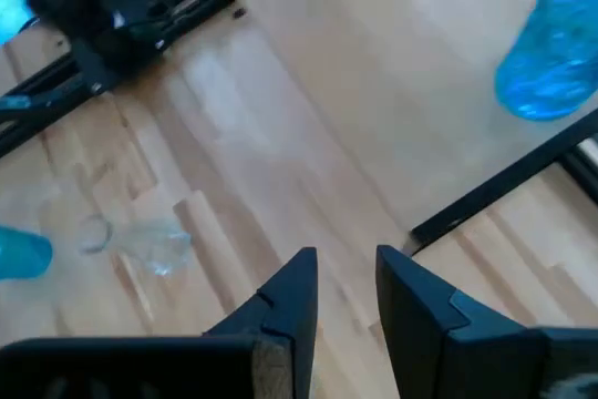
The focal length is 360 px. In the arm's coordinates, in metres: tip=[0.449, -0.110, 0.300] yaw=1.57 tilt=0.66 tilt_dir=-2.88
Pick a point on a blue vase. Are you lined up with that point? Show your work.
Blue vase: at (583, 38)
Spot straight below the gripper: (377, 291)
Offset right in the image ≈ 0.120 m
Offset up in the image ≈ 0.121 m
Image right, in the arm's axes = (cos(yaw), sin(yaw)) = (cos(1.57), sin(1.57)) = (0.001, 1.000)
Image up, in the arm's axes = (-sin(yaw), cos(yaw)) = (-1.000, 0.001)
Move = offset right · image right + offset up · image up = 0.120 · (0.001, 1.000) + 0.121 · (-1.000, 0.001) = (-0.121, 0.120) m
Goal = tip + move = (0.449, -0.110) + (-0.121, 0.120) = (0.328, 0.010) m
Distance to move = √((-0.121)² + 0.120²) = 0.170 m
Lined up (within 0.02 m)? 0.170 ≥ 0.02, so no
